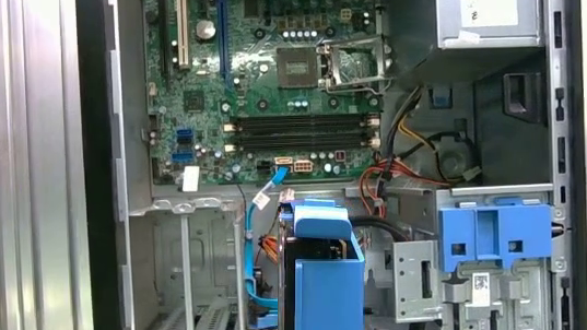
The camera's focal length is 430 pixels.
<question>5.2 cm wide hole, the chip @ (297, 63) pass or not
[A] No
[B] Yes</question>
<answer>[B] Yes</answer>
